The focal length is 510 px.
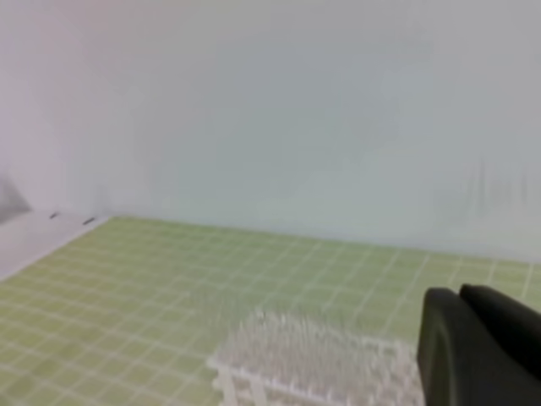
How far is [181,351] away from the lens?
68.0 centimetres

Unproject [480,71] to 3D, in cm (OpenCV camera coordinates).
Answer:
(28.0, -18.7, 66.3)

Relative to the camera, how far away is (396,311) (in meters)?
0.680

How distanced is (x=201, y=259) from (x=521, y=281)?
0.504 meters

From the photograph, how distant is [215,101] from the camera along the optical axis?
2.955 feet

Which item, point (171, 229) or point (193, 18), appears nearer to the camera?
point (193, 18)

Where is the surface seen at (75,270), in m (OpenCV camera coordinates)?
(-0.346, 0.098, 0.963)

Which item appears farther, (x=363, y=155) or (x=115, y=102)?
(x=115, y=102)

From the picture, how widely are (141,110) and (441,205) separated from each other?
584 millimetres

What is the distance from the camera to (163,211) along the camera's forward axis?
43.63 inches

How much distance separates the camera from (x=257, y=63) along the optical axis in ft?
2.695

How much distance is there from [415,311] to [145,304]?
403mm

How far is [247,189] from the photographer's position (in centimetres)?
95.7

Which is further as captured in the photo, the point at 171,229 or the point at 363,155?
the point at 171,229

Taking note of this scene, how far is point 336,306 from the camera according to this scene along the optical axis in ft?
2.334

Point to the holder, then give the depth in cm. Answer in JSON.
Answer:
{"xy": [312, 359], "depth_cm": 51.7}

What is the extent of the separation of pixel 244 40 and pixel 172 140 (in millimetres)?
271

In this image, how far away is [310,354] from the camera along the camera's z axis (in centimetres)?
52.5
